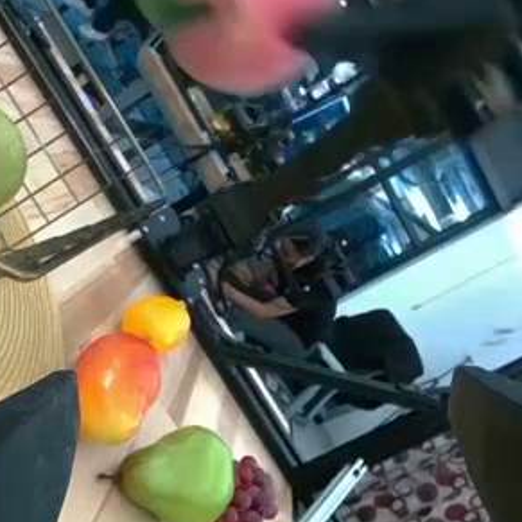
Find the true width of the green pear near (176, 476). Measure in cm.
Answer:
7.2 cm
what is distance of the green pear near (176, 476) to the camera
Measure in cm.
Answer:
41.6 cm
